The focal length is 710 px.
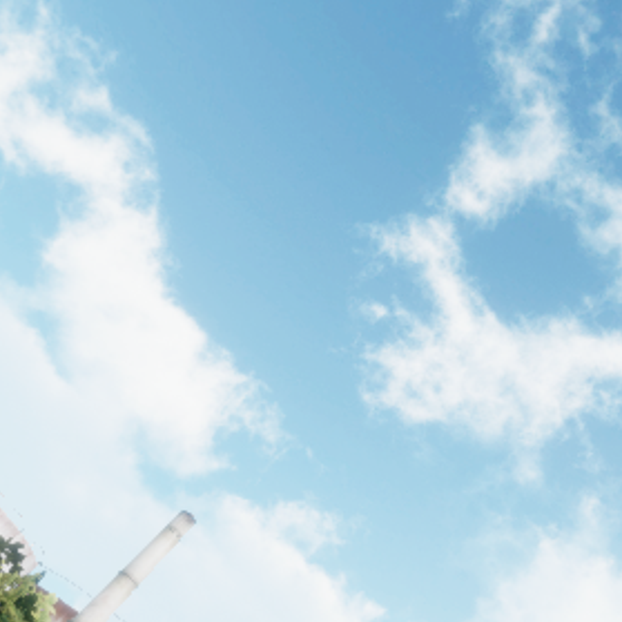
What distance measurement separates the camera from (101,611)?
48.4m

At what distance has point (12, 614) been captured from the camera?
24.1 meters

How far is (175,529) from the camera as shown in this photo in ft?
176

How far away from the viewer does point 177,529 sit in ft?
176

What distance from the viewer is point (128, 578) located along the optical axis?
50.3 metres

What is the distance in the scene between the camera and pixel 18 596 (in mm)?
23797

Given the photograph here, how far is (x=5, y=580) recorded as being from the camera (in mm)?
24954
